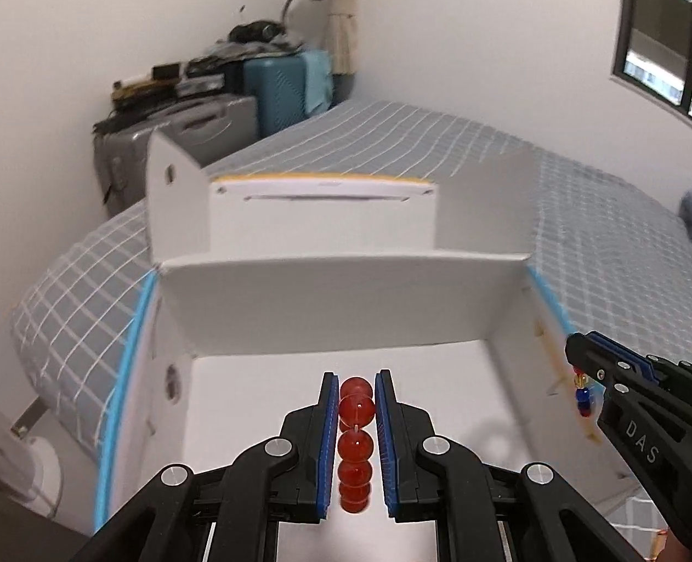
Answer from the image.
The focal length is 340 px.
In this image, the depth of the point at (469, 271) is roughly 0.286 meters.
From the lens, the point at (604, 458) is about 0.170 meters away.
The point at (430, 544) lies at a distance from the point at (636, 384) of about 0.199 meters.
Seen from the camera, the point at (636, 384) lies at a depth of 0.100 meters.
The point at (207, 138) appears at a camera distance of 0.775 meters.
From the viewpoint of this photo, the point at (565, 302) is 0.446 meters away.
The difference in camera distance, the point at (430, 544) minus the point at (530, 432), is -0.069 meters.
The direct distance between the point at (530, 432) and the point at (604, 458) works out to 0.100 meters.
